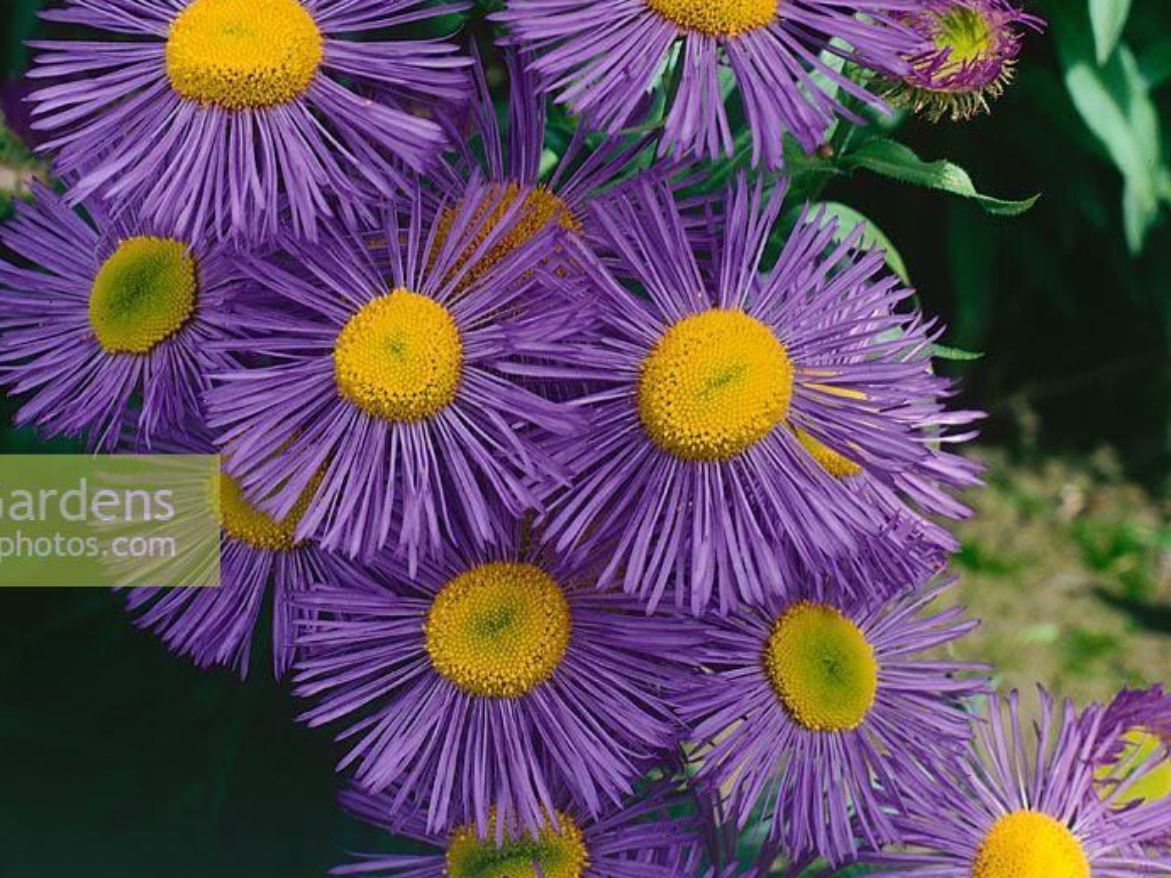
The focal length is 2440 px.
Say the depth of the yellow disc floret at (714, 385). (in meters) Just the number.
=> 0.27
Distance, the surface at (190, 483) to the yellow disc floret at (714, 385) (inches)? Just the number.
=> 3
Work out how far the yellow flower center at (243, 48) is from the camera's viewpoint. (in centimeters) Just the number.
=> 27
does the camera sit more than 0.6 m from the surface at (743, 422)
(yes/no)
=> No.
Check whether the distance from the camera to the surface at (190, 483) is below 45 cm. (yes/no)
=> Yes.
